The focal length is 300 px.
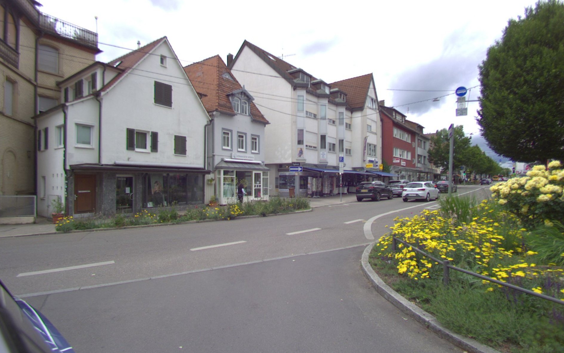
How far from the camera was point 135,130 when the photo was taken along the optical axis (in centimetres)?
1633

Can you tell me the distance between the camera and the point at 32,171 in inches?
685

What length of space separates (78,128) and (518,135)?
1955 cm

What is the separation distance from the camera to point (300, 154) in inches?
1058

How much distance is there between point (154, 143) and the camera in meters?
16.9

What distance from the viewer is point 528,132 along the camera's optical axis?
1164cm

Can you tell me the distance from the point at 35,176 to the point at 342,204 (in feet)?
66.3

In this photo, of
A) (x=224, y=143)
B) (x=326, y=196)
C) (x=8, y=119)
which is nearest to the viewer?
(x=8, y=119)

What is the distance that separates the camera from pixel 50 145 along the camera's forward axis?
1522cm

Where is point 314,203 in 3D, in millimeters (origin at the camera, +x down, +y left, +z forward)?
(2036, -2587, 23516)

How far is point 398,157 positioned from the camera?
44403 millimetres

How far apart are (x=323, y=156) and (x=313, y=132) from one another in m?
2.63

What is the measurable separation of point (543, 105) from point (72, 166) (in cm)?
2001

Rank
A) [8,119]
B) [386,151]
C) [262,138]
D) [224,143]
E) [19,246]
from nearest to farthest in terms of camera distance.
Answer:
[19,246]
[8,119]
[224,143]
[262,138]
[386,151]

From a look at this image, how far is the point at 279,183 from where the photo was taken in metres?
28.7

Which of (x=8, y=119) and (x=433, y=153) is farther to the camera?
(x=433, y=153)

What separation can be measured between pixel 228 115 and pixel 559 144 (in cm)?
1791

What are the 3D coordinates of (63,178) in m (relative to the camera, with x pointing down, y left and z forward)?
(0.10, 10.43, 14.01)

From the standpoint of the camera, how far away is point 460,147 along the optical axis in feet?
167

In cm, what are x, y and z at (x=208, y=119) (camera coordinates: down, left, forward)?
(-375, 502, 2013)

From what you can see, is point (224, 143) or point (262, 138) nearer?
point (224, 143)

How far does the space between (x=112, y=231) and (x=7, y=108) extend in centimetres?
1041

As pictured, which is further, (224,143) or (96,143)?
(224,143)
